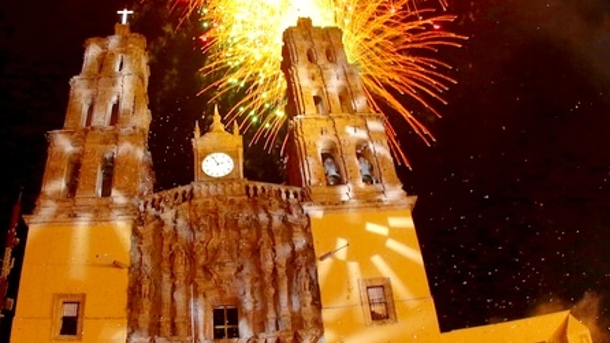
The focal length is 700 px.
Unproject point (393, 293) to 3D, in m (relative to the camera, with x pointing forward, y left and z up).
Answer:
(26.20, -3.21, -4.52)

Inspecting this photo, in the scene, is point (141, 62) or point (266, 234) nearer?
point (266, 234)

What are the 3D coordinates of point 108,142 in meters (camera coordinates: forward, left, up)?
(29.00, 8.35, 1.25)

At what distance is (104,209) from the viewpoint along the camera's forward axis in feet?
86.6

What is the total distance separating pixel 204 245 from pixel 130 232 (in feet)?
9.55

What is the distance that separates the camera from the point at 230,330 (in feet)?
83.5

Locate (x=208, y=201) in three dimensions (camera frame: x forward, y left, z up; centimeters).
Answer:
(2751, 386, -120)

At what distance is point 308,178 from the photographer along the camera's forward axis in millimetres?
28817

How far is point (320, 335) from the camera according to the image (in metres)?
25.0

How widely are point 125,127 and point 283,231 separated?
8317mm

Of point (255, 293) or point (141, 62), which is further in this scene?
point (141, 62)

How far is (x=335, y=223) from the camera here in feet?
90.3

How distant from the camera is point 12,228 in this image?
1519 inches

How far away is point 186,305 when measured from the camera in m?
25.4

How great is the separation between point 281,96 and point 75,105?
32.0ft

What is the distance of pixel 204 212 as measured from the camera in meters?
27.4

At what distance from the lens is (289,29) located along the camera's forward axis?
34.5 meters

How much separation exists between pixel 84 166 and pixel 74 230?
314 centimetres

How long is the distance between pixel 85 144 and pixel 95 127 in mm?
1014

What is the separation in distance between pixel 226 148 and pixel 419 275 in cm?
950
